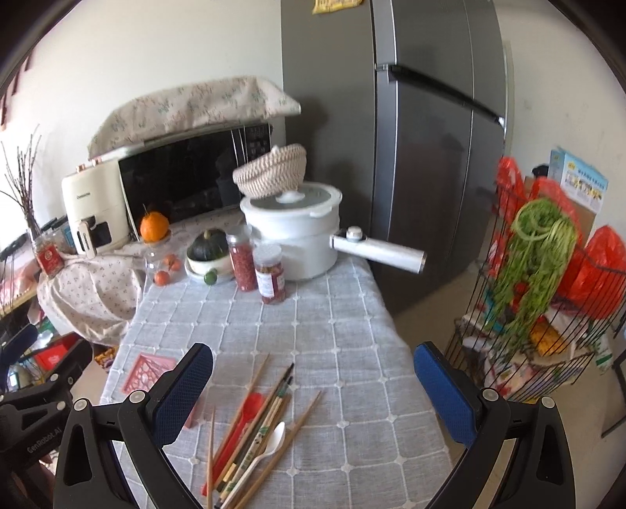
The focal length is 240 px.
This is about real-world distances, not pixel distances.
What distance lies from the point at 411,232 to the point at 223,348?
0.573 meters

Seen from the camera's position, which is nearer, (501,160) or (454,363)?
(501,160)

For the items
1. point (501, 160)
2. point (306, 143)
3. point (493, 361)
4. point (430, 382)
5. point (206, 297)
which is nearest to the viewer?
point (430, 382)

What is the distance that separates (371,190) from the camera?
23.59 inches

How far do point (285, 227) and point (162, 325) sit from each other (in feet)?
1.142

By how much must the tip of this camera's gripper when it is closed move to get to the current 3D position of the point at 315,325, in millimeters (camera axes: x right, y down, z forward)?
(1, 60, 327)

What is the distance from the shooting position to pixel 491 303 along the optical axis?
1.325ft

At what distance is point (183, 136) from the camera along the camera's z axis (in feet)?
1.590

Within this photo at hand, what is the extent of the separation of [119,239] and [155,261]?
0.211 meters

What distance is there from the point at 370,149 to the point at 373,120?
8.0 centimetres

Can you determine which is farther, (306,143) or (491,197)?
(491,197)

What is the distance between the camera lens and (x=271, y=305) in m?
0.505

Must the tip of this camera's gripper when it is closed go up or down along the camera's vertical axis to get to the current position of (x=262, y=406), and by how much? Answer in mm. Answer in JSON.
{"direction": "down", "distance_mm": 159}

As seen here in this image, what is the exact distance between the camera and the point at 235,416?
30.0 cm

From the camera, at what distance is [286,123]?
2.692 ft

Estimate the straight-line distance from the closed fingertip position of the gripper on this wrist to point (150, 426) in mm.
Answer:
95

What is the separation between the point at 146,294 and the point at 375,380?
0.620m

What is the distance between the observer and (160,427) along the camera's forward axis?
0.181 ft

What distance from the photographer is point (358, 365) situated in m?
0.379

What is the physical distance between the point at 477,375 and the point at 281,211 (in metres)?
0.555

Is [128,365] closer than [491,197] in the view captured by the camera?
Yes

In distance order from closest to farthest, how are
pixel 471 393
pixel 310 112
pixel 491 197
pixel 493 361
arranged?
pixel 471 393 < pixel 493 361 < pixel 310 112 < pixel 491 197

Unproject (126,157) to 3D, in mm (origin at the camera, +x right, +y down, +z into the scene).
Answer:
(-488, -306, 423)

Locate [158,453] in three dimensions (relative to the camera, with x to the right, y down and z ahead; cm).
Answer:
(-4.2, 4.7, 4.1)

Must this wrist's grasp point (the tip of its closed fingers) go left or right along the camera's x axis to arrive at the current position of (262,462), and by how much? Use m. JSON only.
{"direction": "left", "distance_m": 0.071}

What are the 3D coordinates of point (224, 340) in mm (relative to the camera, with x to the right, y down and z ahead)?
(-172, 124, 427)

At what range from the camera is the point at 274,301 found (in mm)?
503
